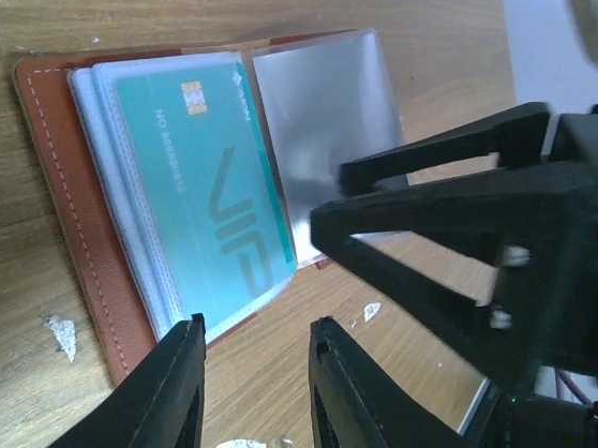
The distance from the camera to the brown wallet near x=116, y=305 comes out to 0.130 m.
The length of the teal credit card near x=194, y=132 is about 0.087 m.
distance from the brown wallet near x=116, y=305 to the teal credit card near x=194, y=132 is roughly 0.061 m
